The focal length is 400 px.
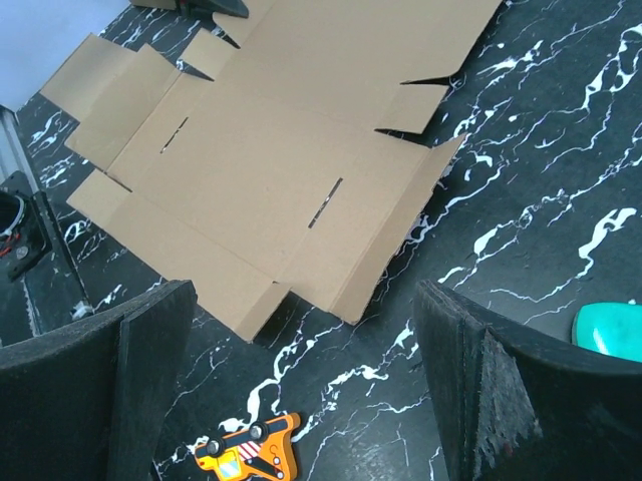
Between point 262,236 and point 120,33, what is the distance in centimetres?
54.1

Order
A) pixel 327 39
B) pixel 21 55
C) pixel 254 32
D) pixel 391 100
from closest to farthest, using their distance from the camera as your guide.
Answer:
1. pixel 391 100
2. pixel 327 39
3. pixel 254 32
4. pixel 21 55

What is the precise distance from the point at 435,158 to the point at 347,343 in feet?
0.56

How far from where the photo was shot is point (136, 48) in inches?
25.10

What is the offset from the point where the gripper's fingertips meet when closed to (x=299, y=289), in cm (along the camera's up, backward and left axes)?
(-2.4, -21.1, 1.2)

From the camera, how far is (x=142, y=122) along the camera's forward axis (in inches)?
21.42

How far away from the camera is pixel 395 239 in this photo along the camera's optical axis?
301 millimetres

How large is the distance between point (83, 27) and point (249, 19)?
375mm

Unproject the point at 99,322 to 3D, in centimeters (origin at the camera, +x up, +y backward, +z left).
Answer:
(-1.9, -9.6, 5.4)

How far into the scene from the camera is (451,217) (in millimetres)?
335

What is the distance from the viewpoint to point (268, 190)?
41.8 cm

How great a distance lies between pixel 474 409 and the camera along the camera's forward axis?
97 millimetres

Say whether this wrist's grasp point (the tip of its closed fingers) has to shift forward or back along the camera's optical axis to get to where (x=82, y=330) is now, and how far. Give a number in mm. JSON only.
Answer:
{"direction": "back", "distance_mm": 59}

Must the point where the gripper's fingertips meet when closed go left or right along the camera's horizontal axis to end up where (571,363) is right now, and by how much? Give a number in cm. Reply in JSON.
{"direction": "right", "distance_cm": 5.2}

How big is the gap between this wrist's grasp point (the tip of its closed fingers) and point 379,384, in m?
0.19

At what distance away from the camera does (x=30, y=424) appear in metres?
0.06

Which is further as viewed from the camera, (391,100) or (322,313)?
(391,100)

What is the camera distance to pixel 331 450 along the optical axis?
0.979 feet

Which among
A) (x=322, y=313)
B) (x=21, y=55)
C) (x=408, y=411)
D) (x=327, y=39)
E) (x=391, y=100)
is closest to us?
(x=408, y=411)

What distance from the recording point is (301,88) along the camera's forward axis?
1.513 ft

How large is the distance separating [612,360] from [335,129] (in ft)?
1.24

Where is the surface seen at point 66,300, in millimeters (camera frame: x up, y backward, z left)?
(-67, -471, 307)

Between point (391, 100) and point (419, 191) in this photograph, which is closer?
point (419, 191)

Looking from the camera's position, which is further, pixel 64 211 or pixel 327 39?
pixel 64 211

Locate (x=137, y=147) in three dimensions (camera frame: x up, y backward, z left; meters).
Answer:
(0.130, -0.529, 0.248)

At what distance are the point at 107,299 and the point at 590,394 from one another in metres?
0.48

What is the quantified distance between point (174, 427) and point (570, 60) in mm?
488
